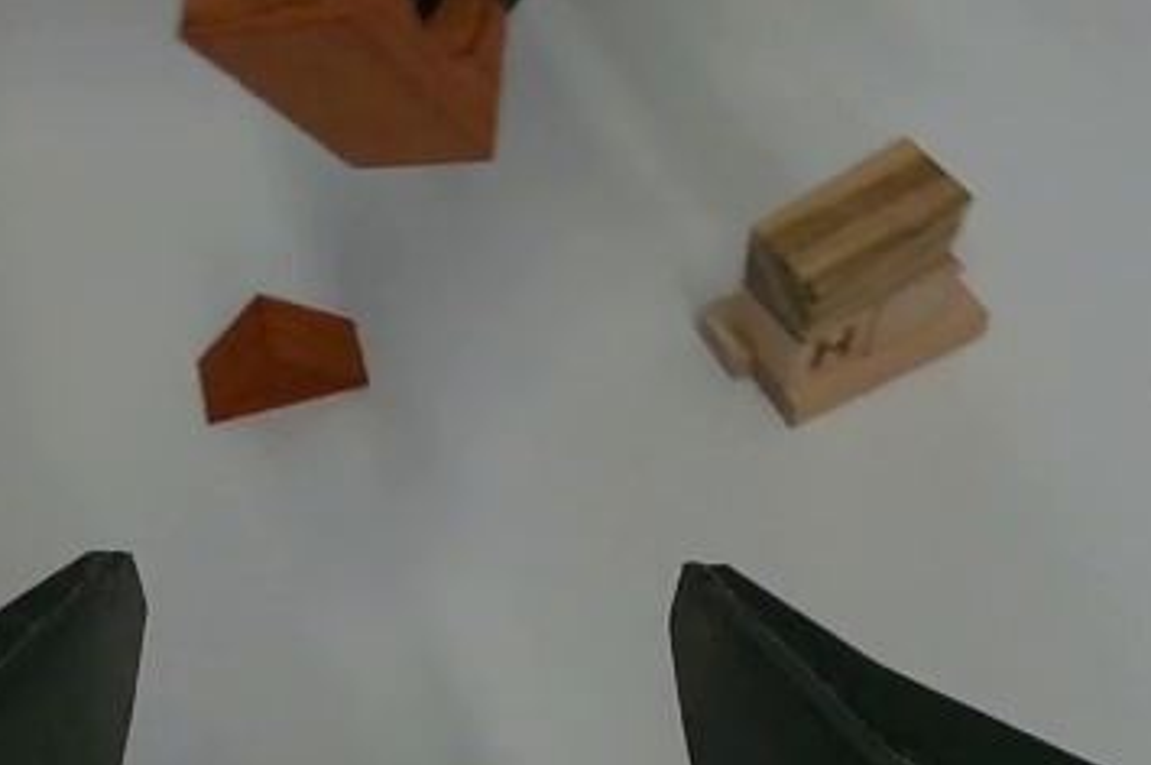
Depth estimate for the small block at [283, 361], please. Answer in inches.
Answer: The camera is 16.9 inches from the small block at [283, 361].
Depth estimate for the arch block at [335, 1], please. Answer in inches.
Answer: The camera is 7.2 inches from the arch block at [335, 1].
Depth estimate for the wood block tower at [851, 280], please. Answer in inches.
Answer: The camera is 14.4 inches from the wood block tower at [851, 280].
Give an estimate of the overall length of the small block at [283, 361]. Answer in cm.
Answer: Roughly 5.7 centimeters at its longest.
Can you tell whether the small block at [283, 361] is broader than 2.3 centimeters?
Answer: Yes
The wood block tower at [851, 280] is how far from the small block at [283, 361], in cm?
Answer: 18.2 centimeters
